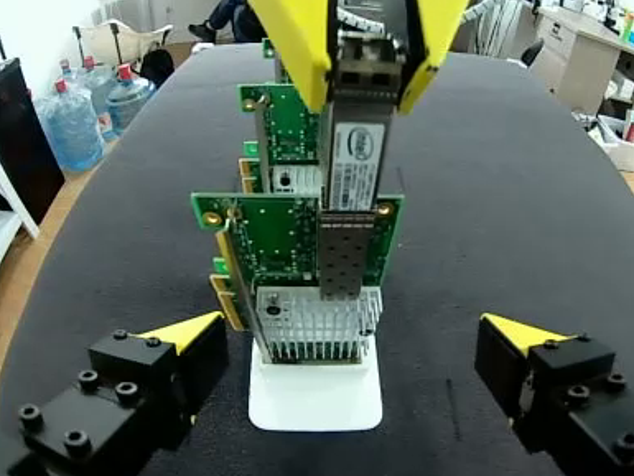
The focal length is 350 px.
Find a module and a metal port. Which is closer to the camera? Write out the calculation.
Module: pixel (351, 157), depth ≈ 8.2 cm
Metal port: pixel (343, 267), depth ≈ 10.8 cm
Depths: 8.2 < 10.8
Closer to the camera: module
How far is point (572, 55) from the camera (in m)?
1.53
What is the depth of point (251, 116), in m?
0.42
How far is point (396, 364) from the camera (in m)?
0.20
